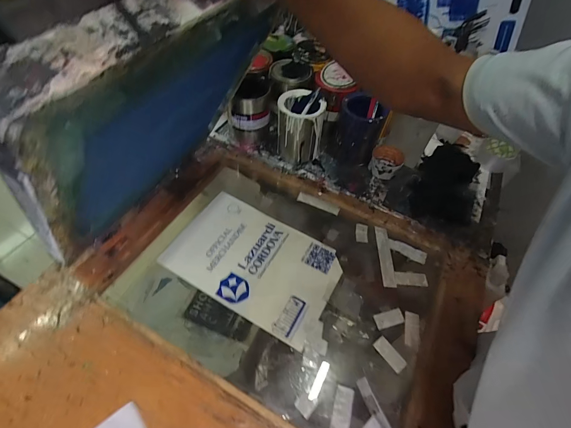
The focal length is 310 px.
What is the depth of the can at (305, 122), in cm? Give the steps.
Opposite edges: (300, 88), (300, 165)
Physical size: about 18.3 cm
Size in pixels = 165 - 88 = 77 px
Distance from the camera = focal length * physical size / size in pixels = 310 * 18.3 / 77 = 73.7 cm
